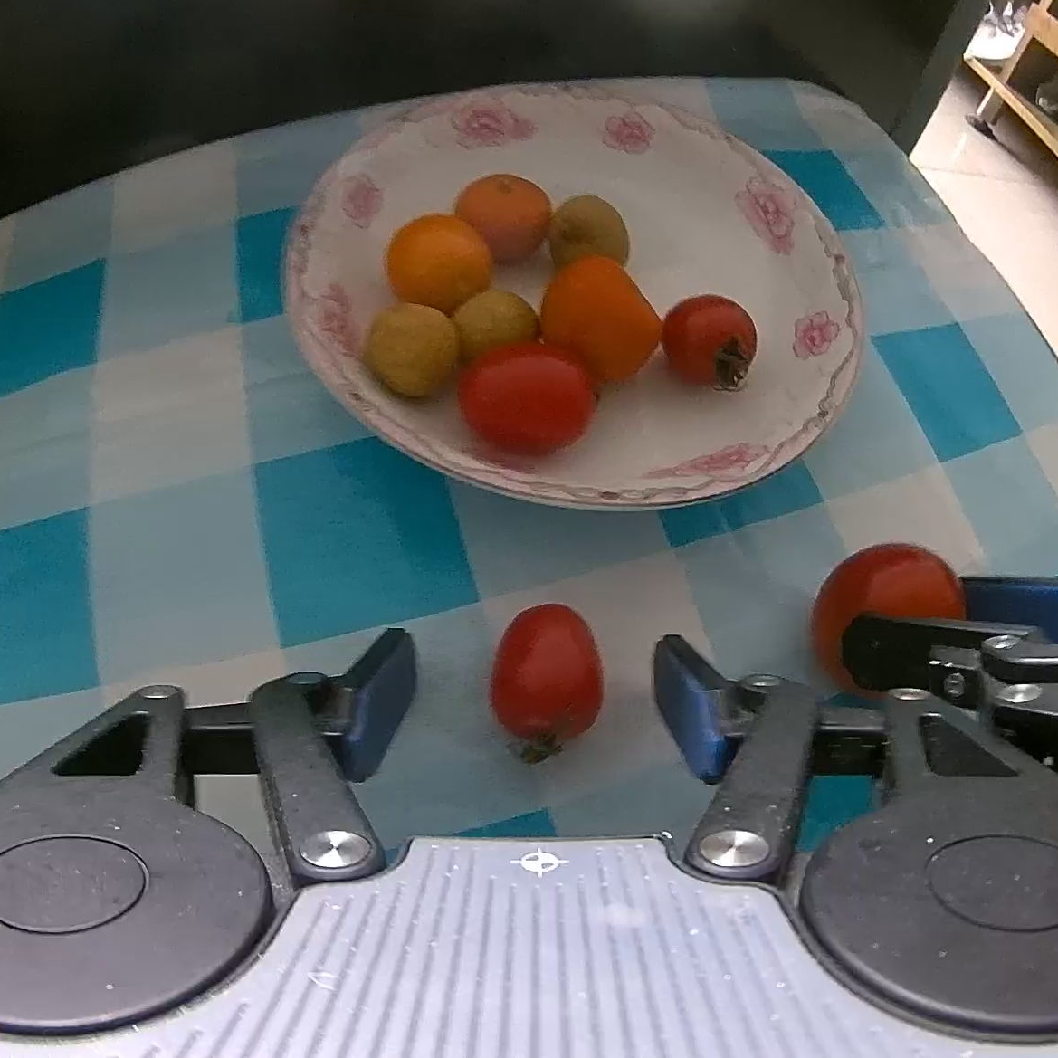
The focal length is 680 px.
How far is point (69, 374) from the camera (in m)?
0.20
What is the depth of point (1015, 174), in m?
0.92
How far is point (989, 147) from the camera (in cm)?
95.3
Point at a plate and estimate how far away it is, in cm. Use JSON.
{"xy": [722, 153], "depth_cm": 23.3}
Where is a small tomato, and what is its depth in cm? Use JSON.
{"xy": [546, 678], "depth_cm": 15.0}
